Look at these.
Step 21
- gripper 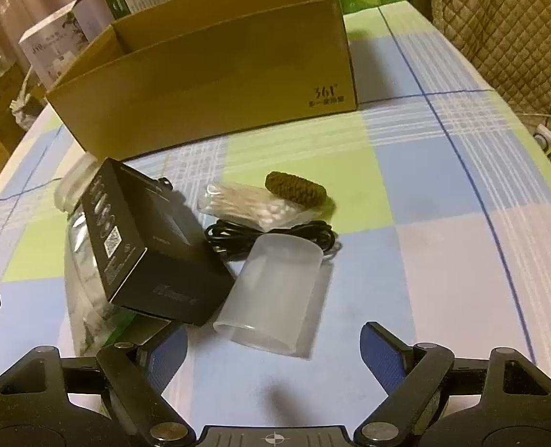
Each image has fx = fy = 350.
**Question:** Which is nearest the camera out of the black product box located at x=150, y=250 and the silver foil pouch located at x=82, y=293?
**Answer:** The black product box, by the look of it.

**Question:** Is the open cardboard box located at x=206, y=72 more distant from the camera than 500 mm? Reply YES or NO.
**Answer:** NO

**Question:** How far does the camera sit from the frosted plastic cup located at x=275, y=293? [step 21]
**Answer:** 221 mm, roughly.

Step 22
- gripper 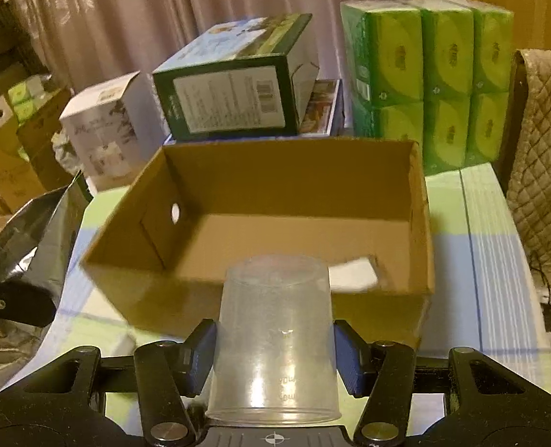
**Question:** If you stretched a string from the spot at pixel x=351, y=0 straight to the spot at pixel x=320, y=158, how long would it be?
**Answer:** Just about 1086 mm.

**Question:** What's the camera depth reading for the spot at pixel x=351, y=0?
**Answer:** I'd say 1153 mm.

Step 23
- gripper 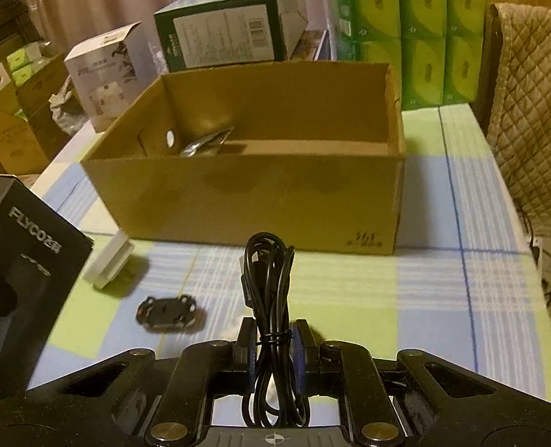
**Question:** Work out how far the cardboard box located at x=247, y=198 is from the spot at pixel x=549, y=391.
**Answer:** 340 mm

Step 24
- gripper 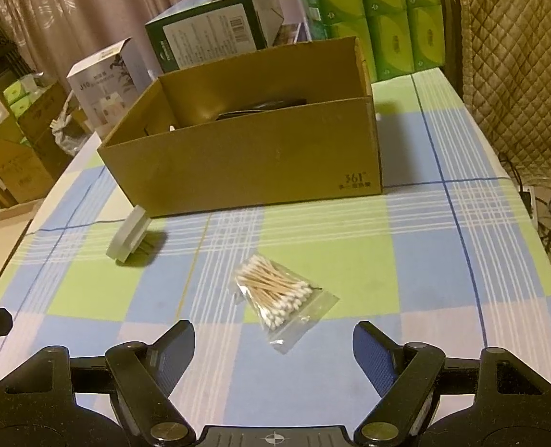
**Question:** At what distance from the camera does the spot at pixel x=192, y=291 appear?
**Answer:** It's about 377 mm away.

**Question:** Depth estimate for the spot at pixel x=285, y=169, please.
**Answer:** The depth is 399 mm.

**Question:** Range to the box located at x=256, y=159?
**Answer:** 392 mm or so.

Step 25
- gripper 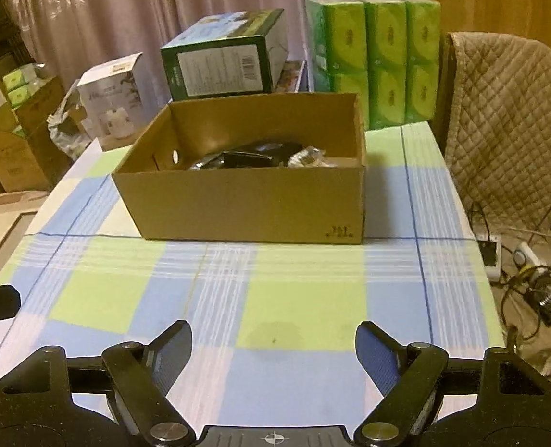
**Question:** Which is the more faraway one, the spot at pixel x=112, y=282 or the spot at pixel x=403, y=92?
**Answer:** The spot at pixel x=403, y=92.

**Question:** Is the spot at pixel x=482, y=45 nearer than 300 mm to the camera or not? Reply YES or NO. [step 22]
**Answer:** NO

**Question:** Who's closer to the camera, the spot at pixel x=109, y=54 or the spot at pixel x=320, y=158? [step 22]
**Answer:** The spot at pixel x=320, y=158, by the look of it.

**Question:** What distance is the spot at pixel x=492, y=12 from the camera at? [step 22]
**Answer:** The depth is 363 mm.

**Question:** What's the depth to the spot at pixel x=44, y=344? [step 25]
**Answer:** Maybe 403 mm.

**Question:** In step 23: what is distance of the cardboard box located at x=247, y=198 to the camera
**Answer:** It's about 339 mm away.

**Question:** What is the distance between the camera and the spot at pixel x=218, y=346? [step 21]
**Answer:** It's about 232 mm away.

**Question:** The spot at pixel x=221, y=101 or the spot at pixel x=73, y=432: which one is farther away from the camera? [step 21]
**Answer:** The spot at pixel x=221, y=101 is farther.

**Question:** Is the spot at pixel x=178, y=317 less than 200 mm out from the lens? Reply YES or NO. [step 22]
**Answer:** NO

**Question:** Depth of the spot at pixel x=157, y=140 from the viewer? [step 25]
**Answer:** Looks like 562 mm.

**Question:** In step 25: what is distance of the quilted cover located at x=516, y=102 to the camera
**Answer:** Approximately 664 mm.

